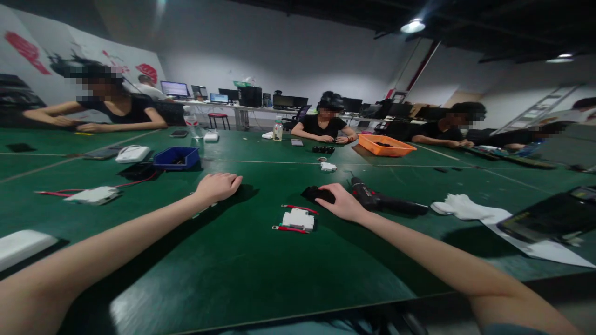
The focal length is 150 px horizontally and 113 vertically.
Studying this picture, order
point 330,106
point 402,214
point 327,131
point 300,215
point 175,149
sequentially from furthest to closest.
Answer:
1. point 327,131
2. point 330,106
3. point 175,149
4. point 402,214
5. point 300,215

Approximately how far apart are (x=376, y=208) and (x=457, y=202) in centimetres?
32.6

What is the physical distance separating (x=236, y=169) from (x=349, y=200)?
0.461 metres

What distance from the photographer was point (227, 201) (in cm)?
41.9

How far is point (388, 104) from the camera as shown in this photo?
10.081 ft

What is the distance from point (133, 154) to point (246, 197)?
1.840 feet

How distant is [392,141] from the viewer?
1.094m

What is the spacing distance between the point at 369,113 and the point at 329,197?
369.5 centimetres

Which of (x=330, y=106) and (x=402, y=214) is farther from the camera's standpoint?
(x=330, y=106)

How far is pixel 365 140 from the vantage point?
1057mm

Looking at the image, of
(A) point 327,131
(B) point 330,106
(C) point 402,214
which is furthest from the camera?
(A) point 327,131

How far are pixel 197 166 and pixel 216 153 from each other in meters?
0.163

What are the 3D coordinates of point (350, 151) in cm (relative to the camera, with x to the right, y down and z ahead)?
(36.1, -16.1, 96.5)

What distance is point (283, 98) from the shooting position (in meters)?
3.395

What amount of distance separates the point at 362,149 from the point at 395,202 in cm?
69.8

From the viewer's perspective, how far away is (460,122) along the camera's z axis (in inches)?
56.20

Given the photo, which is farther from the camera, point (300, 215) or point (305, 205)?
point (305, 205)

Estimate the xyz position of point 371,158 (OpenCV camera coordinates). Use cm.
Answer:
(46.5, -9.2, 89.4)

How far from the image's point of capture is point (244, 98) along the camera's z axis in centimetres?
288.5

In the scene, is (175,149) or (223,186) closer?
(223,186)

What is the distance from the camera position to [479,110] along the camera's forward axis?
4.083ft

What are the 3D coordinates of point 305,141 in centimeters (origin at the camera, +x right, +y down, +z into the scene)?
(7.0, -26.6, 103.6)

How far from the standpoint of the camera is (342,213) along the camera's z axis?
0.362 metres
